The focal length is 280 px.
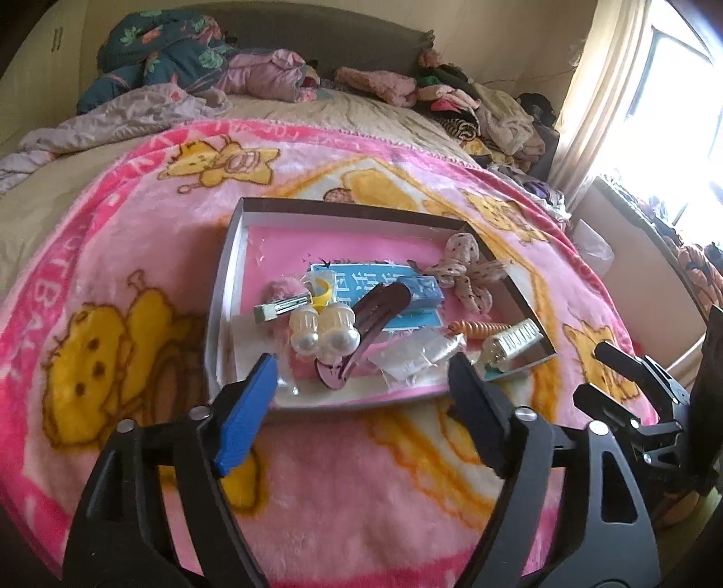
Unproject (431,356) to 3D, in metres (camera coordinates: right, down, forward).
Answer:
(0.055, 0.053, 0.209)

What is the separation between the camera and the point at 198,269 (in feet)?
0.776

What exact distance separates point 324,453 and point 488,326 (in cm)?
18.8

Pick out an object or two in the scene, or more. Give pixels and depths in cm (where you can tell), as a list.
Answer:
- blue packet (427,293): 25.8 cm
- dark red snap clip (371,316): 22.3 cm
- pink cartoon blanket (113,253)
- shallow grey box (225,267): 21.7 cm
- orange spiral tie (476,329)
- spotted bow (470,271): 30.5 cm

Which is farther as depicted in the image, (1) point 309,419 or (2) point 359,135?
(2) point 359,135

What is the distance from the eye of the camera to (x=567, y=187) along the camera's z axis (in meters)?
1.354

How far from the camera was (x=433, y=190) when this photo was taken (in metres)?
0.525

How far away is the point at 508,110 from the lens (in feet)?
4.420

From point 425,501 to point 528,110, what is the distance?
90.15 inches

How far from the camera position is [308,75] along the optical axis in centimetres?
129.1

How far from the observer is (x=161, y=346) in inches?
6.91

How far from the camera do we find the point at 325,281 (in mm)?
256

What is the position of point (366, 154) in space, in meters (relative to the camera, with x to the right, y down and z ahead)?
(0.013, -0.302, 0.574)

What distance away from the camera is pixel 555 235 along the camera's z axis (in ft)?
1.831

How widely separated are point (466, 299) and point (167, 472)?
305 mm

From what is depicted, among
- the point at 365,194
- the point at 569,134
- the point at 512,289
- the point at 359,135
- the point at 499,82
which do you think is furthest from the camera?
the point at 499,82

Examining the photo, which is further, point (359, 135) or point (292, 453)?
point (359, 135)

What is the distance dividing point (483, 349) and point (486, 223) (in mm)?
323
